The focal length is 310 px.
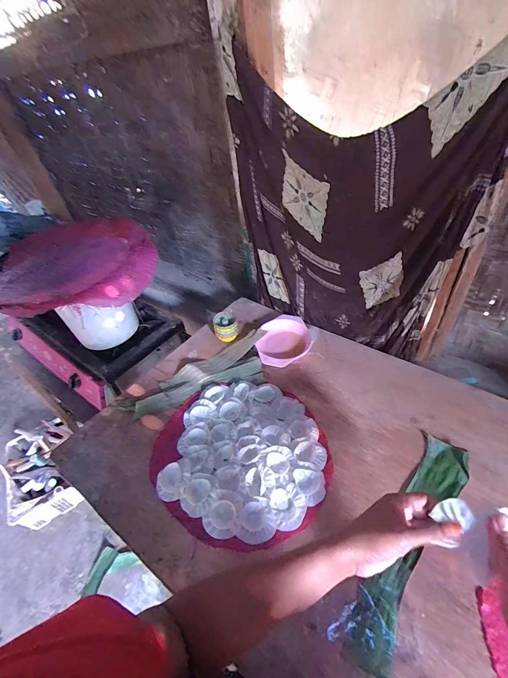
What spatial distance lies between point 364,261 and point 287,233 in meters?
0.204

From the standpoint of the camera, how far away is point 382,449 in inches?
23.94

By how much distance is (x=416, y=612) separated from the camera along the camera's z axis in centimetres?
43.0

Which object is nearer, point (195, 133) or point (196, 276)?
point (195, 133)

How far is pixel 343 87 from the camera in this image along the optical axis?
32.39 inches

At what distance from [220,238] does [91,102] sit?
2.194ft

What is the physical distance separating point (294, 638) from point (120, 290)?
74.9 cm

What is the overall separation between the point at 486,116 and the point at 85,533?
6.269 feet

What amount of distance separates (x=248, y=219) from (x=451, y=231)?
1.533 feet

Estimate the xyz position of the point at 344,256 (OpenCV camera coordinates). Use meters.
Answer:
(0.208, -0.189, 0.720)

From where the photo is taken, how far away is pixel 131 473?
617 millimetres

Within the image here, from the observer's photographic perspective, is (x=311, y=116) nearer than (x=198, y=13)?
No

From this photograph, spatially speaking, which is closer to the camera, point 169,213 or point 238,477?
point 238,477

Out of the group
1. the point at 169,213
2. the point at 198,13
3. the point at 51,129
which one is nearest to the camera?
the point at 198,13

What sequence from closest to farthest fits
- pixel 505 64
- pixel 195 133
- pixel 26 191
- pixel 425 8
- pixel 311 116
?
1. pixel 505 64
2. pixel 425 8
3. pixel 311 116
4. pixel 195 133
5. pixel 26 191

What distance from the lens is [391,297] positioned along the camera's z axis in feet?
2.329

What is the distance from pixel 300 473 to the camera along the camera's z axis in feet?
1.888

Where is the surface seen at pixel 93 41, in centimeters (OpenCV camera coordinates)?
(-45.0, -83.3, 87.6)

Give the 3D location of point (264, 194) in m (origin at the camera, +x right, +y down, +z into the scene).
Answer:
(0.024, -0.342, 0.739)

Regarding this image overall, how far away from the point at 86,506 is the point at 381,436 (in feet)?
5.008

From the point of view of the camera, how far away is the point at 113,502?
579 mm

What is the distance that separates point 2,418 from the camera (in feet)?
6.777

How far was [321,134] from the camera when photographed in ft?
1.905
